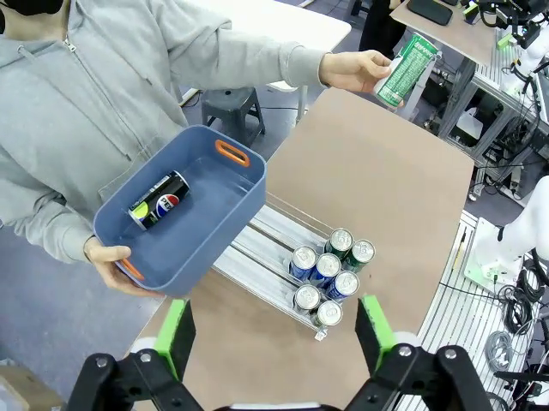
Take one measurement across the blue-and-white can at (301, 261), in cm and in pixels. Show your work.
Real size: about 4.7 cm
Edges: (292, 257), (312, 267)
Size in the image = sqrt((312 - 292)^2 + (267 - 257)^2) = 22 px
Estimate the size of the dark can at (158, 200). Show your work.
Real size: about 11.7 cm
Edges: (135, 221), (184, 178)
Size in the image = sqrt((184 - 135)^2 + (221 - 178)^2) = 65 px
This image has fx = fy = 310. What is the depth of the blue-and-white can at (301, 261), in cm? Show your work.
Depth = focal length * real size / size in the image = 310 * 4.7 / 22 = 66.2 cm
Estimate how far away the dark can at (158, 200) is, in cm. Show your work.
Depth = focal length * real size / size in the image = 310 * 11.7 / 65 = 55.8 cm
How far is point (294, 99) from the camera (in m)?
2.22
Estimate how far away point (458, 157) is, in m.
0.93
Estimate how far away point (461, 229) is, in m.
0.96
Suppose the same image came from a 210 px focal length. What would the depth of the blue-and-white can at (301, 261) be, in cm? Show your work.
Depth = focal length * real size / size in the image = 210 * 4.7 / 22 = 44.9 cm
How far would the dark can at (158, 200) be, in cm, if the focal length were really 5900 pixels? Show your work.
Depth = focal length * real size / size in the image = 5900 * 11.7 / 65 = 1062.0 cm
